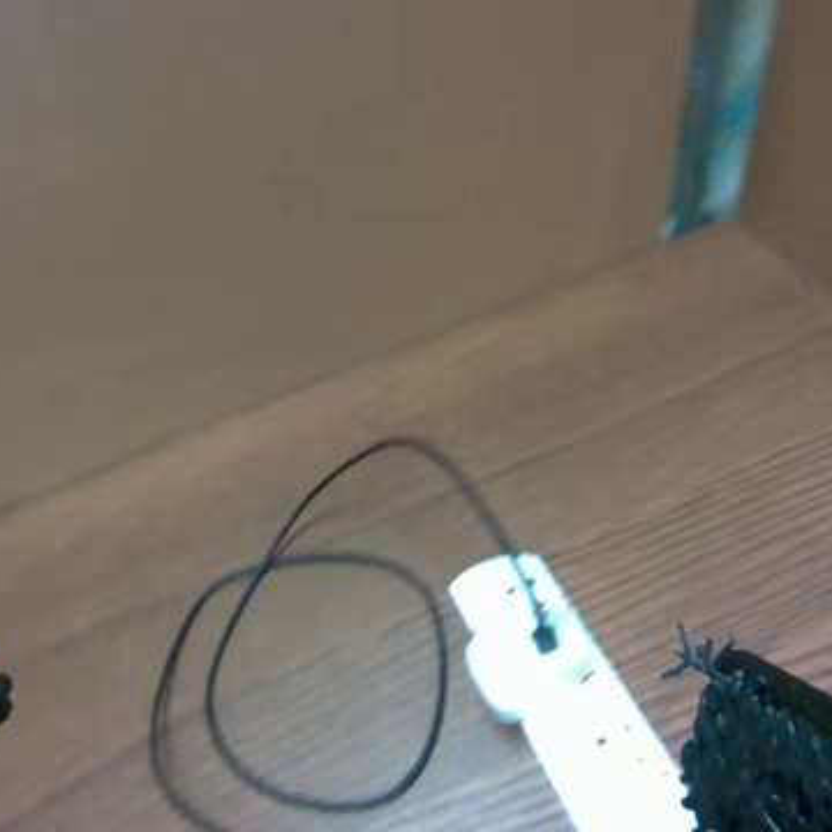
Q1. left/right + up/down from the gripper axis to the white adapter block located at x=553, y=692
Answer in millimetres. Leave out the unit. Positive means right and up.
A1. (+123, -267)

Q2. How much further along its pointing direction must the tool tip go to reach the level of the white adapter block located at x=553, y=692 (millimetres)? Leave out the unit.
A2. 267

